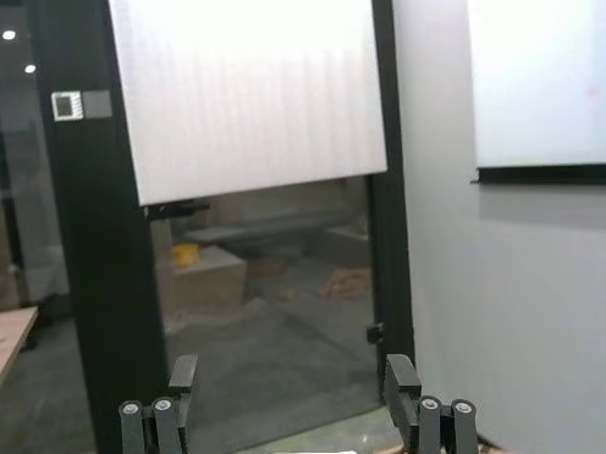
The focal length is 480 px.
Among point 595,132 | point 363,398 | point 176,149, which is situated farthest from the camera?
point 363,398

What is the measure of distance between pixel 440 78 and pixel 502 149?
37.5 cm

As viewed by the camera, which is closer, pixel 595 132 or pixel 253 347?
pixel 595 132

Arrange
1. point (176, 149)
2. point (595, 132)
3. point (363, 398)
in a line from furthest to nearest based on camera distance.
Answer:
point (363, 398)
point (176, 149)
point (595, 132)

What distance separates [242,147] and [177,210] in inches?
12.82

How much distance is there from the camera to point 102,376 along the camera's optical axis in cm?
160.4

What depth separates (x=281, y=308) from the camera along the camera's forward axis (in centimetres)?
189.7

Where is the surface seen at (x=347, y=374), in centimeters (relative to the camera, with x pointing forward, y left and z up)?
(206.1, -18.8, -62.8)

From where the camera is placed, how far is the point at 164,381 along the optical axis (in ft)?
5.572

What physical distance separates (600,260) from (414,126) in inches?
32.83

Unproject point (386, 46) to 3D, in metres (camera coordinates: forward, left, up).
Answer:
(1.910, -0.326, 0.706)

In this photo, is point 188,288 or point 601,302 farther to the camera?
point 188,288

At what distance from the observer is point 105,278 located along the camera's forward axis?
5.186 ft

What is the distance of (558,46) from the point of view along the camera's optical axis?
131.6cm

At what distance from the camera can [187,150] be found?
1643 mm

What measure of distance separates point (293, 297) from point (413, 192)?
0.635 meters

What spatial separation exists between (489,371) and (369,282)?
56.9cm

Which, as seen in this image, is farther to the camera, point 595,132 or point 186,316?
point 186,316

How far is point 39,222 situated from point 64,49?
1.848 feet

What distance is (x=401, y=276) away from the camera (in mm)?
2045

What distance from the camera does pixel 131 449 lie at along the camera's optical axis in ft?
0.414

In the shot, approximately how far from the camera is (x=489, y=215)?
161.9 centimetres

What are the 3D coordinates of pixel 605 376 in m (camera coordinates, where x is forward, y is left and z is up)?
(1.331, -0.800, -0.398)
